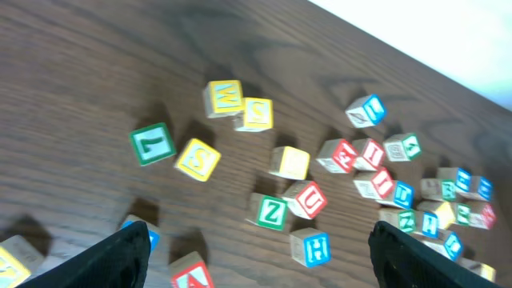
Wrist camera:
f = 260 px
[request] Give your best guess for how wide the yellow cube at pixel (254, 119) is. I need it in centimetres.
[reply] roughly 3.5 centimetres
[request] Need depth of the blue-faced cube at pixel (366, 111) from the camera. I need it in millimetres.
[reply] Around 319 millimetres.
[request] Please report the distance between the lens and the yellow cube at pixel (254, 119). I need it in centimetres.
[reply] Close to 25.7 centimetres.
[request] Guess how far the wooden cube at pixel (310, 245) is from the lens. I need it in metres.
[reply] I'd estimate 0.270 metres.
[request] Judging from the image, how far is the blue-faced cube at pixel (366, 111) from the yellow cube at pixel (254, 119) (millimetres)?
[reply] About 151 millimetres apart.
